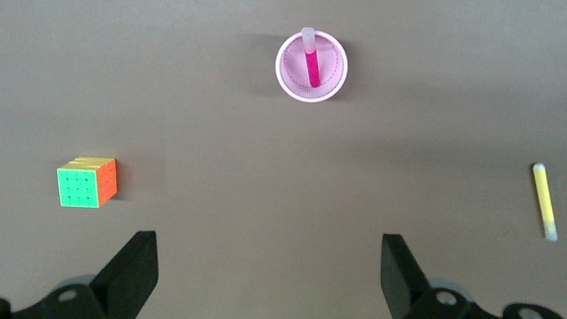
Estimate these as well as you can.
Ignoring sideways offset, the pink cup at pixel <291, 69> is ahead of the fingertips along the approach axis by 409 mm.
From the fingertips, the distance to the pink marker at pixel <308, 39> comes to 331 mm.
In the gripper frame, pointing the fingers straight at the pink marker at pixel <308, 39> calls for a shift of 28 mm to the right and 123 mm up.
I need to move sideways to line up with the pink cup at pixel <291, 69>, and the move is 8 mm to the right.
